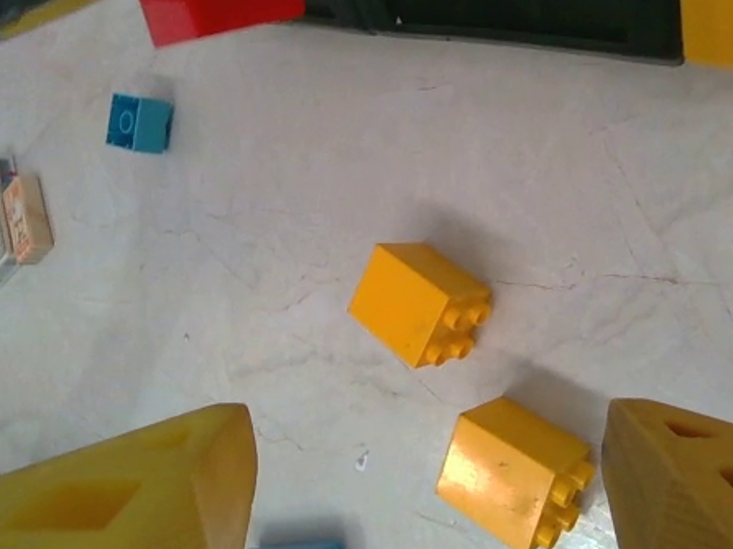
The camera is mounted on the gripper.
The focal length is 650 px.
in this photo, which way does the blue lego at 140,122 have to slide to end up at the yellow lego at 414,299: right or left?
Answer:
right
Judging by depth from the camera, is the yellow lego at 414,299 closer or farther than the blue lego at 140,122?
Answer:
closer
Picture-wise, is the blue lego at 140,122 up or down from the yellow lego at 414,299?
Answer:
up
